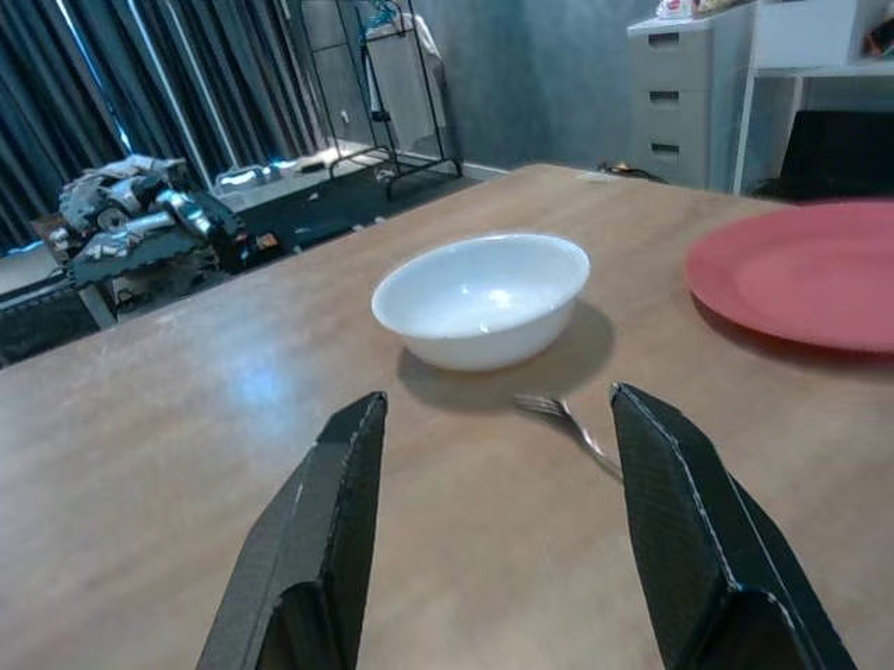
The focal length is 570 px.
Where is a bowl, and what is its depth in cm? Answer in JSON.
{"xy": [481, 298], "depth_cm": 42.6}
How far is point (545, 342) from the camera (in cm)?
34.2
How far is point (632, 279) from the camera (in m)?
0.42
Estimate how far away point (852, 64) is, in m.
1.20
